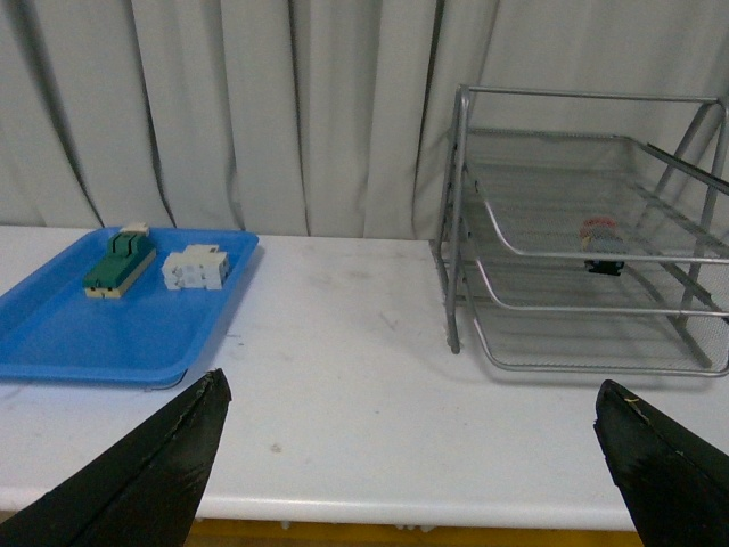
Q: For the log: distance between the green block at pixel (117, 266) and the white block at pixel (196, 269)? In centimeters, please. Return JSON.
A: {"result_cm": 10.6}
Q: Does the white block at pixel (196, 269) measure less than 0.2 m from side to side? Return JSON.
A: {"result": true}
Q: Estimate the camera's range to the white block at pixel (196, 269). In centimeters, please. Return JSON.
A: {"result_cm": 59.5}
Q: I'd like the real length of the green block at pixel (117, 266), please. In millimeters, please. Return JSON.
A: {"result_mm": 123}
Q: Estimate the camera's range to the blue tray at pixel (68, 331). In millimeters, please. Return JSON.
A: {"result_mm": 526}
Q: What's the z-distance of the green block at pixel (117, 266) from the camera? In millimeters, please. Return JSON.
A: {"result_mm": 597}
